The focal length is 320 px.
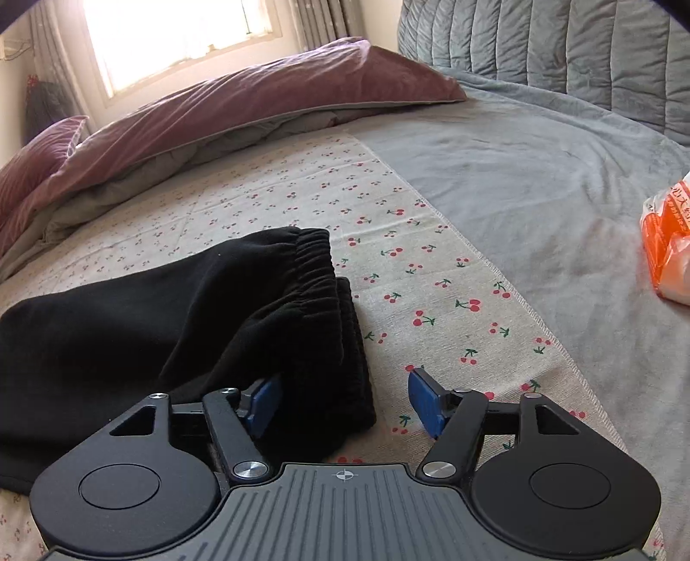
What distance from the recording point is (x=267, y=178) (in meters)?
0.485

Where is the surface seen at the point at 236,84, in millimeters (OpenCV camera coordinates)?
(-259, -504, 608)

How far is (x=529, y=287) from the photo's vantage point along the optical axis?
21.6cm

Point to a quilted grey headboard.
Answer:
(561, 52)

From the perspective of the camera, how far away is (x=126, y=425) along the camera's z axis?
68mm

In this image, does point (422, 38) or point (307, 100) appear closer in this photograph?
point (307, 100)

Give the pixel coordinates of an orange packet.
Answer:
[666, 255]

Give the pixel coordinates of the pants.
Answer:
(194, 311)

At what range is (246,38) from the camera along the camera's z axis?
5.896ft

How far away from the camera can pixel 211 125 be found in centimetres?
60.7

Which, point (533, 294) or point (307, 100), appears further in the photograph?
point (307, 100)

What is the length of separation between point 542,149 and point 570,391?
0.429 m

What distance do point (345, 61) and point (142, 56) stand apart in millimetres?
2277

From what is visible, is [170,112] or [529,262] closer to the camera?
[529,262]

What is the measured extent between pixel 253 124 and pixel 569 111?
28.81 inches

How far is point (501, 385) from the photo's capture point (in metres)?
0.166

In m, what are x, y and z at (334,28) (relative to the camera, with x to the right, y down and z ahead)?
(-0.084, -1.975, 1.749)

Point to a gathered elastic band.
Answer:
(319, 268)

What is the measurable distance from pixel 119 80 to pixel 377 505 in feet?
9.874

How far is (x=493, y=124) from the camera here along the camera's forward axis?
20.53 inches

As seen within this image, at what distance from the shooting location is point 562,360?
0.546 feet
